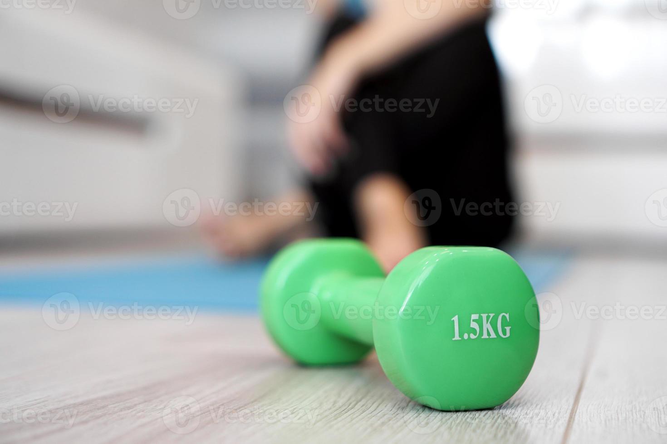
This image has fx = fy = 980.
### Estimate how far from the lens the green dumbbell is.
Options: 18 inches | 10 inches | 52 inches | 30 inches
18 inches

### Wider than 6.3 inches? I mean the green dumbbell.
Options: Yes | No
No

